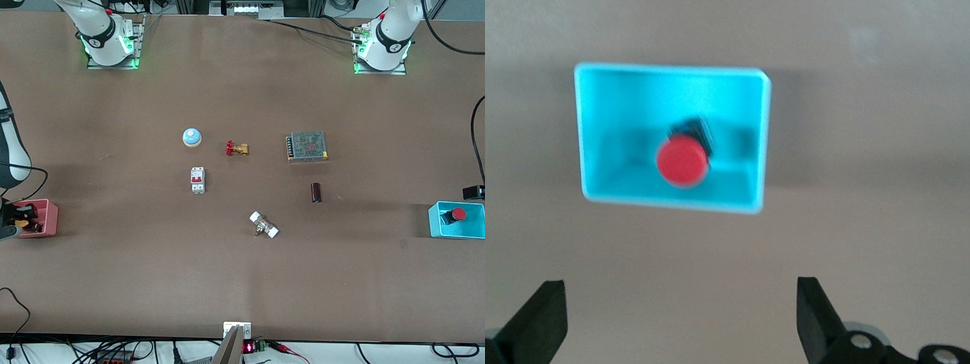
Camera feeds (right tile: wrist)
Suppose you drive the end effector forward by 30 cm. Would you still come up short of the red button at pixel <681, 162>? nope
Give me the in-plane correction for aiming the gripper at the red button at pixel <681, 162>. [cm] 1 cm left, 3 cm up
